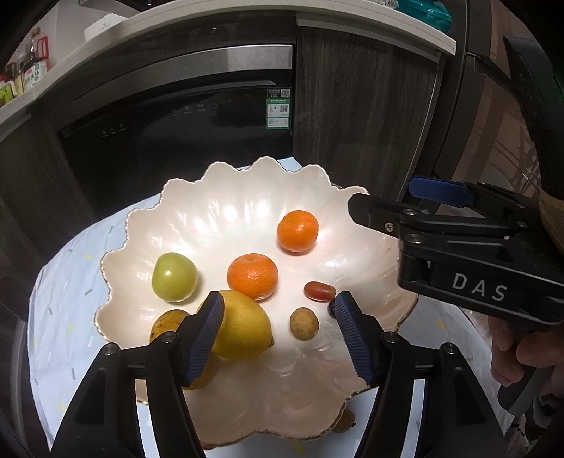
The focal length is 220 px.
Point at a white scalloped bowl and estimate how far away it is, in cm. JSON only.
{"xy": [225, 169], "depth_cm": 25.5}
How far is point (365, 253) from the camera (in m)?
0.211
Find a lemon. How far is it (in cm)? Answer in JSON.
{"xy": [243, 329], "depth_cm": 14.1}
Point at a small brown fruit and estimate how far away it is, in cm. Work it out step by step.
Pixel: (304, 323)
Edges: (289, 324), (319, 324)
Apparent size = 319 − 289 = 30 px
Actual size ≈ 2.4 cm
Distance = focal length × actual size ÷ apparent size = 220 × 2.4 ÷ 30 = 17.6 cm
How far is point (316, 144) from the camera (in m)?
0.424
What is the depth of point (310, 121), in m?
0.382
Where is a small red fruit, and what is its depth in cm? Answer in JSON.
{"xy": [320, 291], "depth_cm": 19.5}
